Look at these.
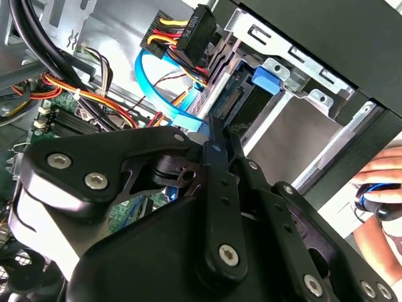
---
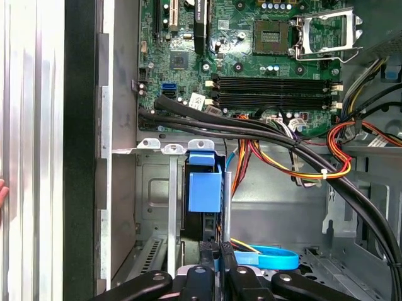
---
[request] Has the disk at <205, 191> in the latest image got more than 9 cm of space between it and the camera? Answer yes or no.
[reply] Yes
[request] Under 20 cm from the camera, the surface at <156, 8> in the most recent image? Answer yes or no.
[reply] No
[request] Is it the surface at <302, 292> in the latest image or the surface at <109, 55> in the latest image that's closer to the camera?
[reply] I'd say the surface at <302, 292> in the latest image.
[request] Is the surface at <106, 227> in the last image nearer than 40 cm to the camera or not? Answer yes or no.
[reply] Yes
